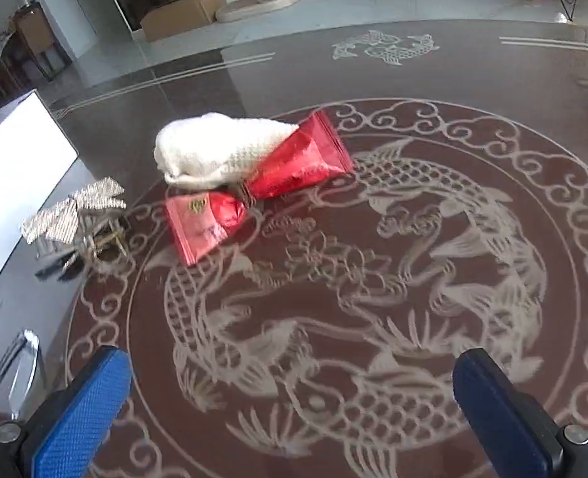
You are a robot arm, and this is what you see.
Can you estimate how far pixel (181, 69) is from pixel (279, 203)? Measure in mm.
357
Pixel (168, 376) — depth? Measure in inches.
7.4
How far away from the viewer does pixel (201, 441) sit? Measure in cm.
16.1
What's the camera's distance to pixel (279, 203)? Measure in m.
0.249
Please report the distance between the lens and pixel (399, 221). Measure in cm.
21.3
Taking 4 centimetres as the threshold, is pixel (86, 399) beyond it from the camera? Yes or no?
Yes
